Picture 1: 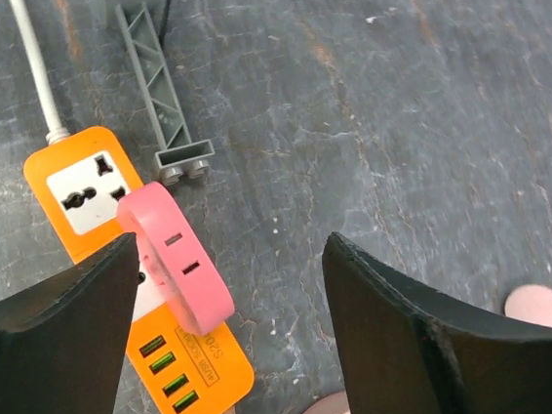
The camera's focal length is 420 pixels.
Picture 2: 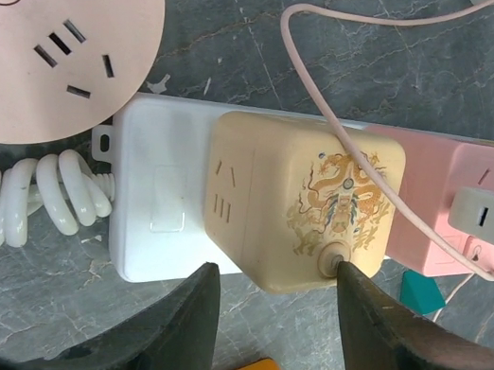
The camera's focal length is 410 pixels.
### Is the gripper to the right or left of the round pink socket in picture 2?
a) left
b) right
b)

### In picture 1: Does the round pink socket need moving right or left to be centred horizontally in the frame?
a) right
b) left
b)

